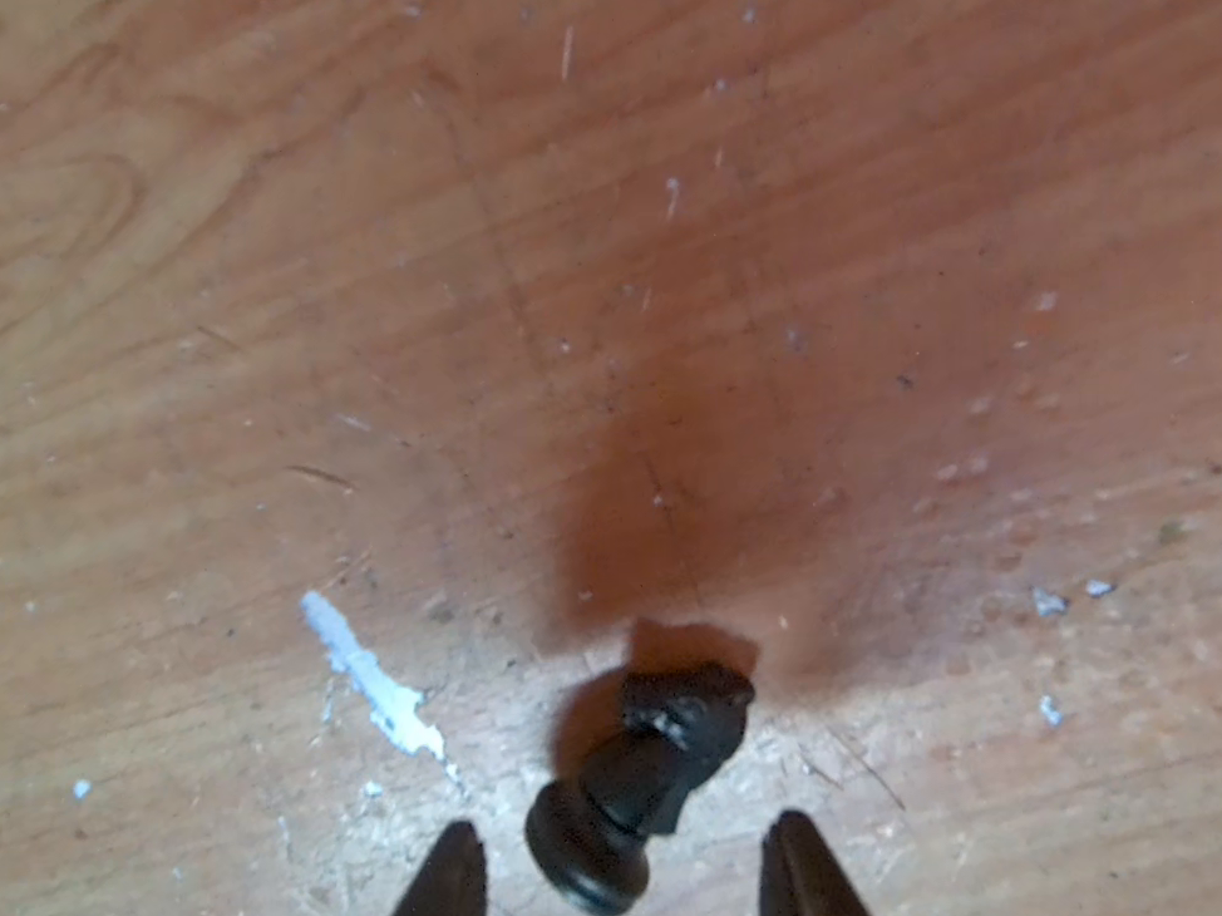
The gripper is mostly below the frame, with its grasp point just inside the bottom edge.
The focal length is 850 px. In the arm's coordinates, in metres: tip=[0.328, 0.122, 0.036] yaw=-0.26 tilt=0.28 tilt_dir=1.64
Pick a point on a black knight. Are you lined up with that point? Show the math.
Black knight: pixel (659, 757)
Going straight down, the gripper lands at: (645, 789)
Offset right in the image: about 0.002 m
Offset up in the image: about 0.004 m
Image right, in the arm's axes = (cos(yaw), sin(yaw)) = (cos(-0.26), sin(-0.26)) = (0.966, -0.257)
Image up, in the arm's axes = (-sin(yaw), cos(yaw)) = (0.257, 0.966)
Move = offset right * image right + offset up * image up = 0.002 * (0.966, -0.257) + 0.004 * (0.257, 0.966) = (0.003, 0.003) m
New position = tip + move = (0.328, 0.122) + (0.003, 0.003) = (0.331, 0.125) m
Length of the move = sqrt(0.003^2 + 0.003^2) = 0.004 m
Lined up (within 0.02 m)? 0.004 < 0.02, so yes
